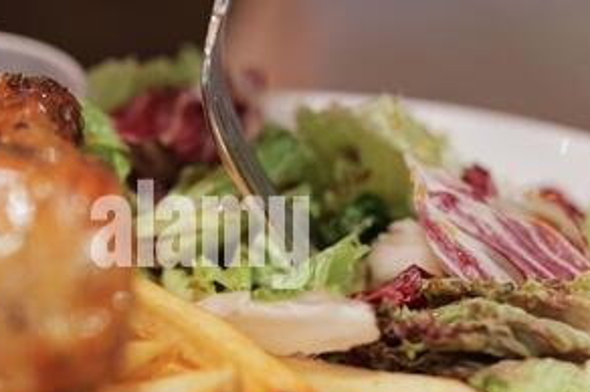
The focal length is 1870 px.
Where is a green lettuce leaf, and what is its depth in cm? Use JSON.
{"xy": [273, 275], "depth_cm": 43.0}
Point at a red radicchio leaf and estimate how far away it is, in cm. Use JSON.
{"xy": [489, 233], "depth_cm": 41.3}
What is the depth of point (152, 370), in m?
0.351
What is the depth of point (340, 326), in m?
0.391
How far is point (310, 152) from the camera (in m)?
0.538
